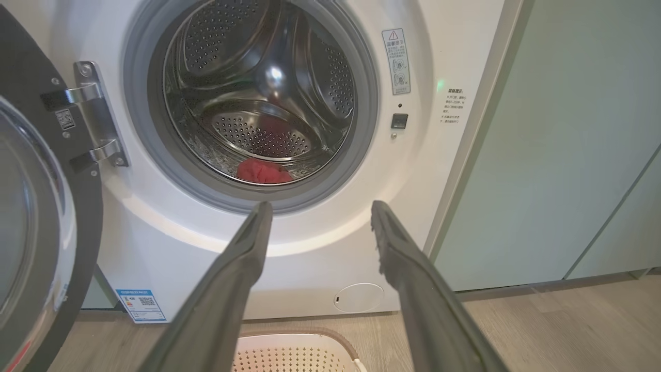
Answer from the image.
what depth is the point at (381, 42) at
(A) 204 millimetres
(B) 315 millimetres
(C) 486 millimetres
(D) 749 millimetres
B
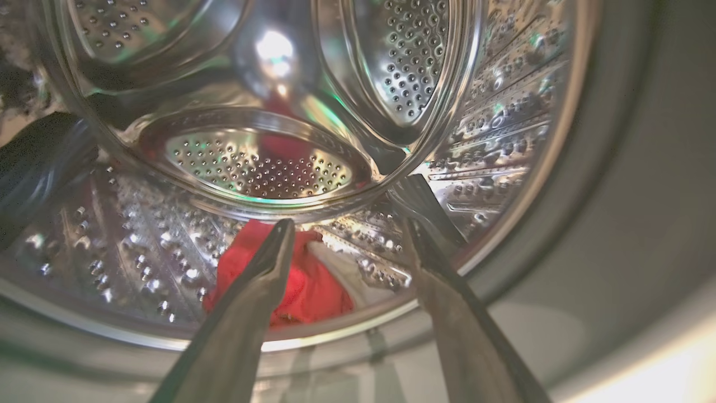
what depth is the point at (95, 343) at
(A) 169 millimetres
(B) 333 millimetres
A
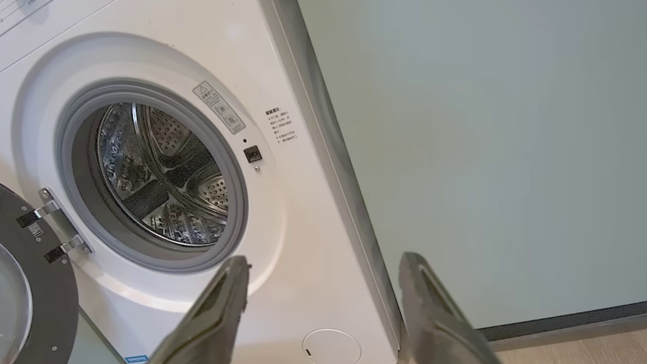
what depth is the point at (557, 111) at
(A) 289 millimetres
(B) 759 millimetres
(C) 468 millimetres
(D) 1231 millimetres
C
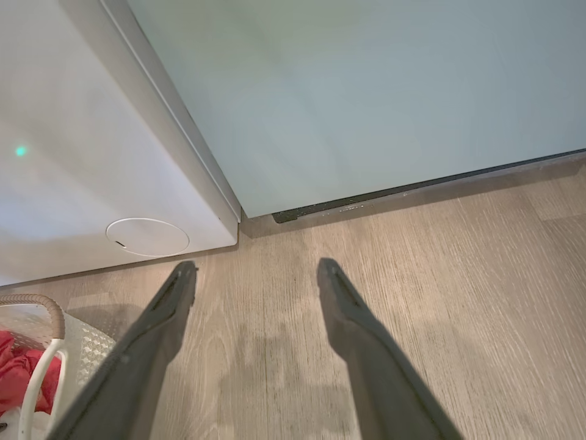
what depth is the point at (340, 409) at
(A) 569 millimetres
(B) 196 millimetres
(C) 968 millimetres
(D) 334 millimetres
D
